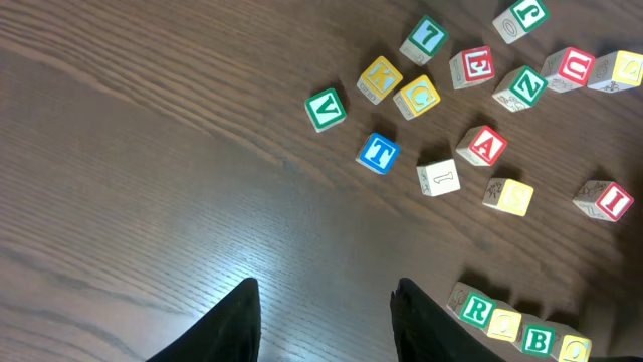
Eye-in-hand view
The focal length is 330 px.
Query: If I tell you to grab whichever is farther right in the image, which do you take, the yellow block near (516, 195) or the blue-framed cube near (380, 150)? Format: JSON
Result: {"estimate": "the yellow block"}
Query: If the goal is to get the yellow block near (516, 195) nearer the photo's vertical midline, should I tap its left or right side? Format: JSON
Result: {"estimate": "right"}
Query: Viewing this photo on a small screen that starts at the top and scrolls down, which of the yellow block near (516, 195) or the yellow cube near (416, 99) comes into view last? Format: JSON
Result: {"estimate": "the yellow block"}
